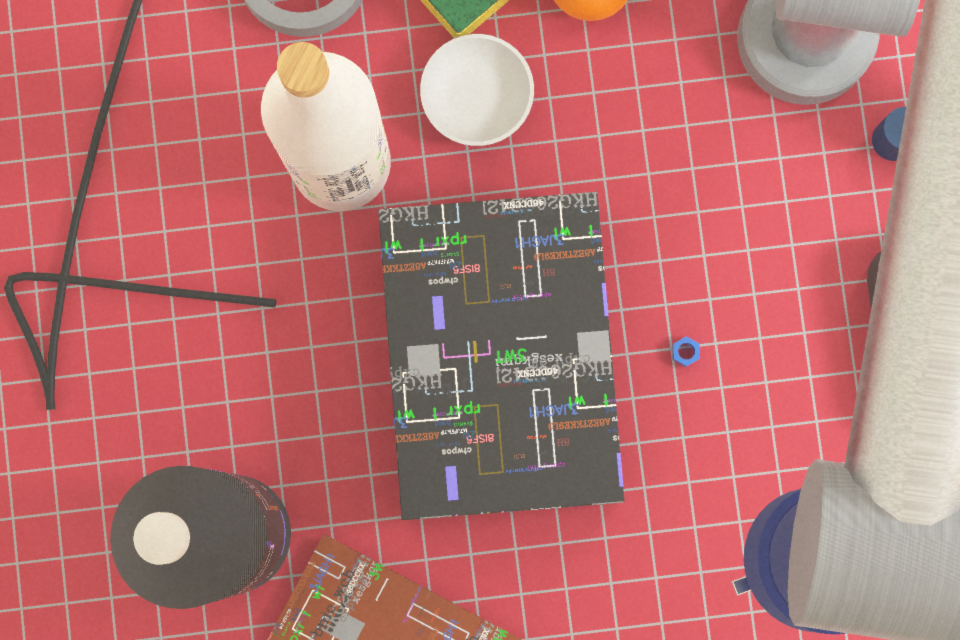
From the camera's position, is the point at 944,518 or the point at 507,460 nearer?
the point at 944,518

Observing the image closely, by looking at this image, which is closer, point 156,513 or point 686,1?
point 156,513

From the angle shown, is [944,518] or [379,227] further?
[379,227]

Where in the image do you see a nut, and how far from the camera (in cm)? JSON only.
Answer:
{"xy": [692, 345], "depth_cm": 140.4}

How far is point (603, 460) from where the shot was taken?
1.339 m

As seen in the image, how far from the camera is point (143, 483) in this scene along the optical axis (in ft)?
3.818

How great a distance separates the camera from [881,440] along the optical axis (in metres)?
0.854

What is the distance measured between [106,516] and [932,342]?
75.0 cm

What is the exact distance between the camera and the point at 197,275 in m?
1.419

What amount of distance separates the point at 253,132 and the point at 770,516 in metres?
0.576

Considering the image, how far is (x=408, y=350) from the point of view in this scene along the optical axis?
4.420 feet

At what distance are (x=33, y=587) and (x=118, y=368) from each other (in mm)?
173

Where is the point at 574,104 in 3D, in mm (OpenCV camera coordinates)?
(72, -163, 1432)

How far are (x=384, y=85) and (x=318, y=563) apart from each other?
0.362m

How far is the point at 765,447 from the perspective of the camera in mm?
1405

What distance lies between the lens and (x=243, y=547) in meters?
1.160

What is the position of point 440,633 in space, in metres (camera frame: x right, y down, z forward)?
(-0.029, 0.229, 1.381)

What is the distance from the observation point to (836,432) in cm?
140.6
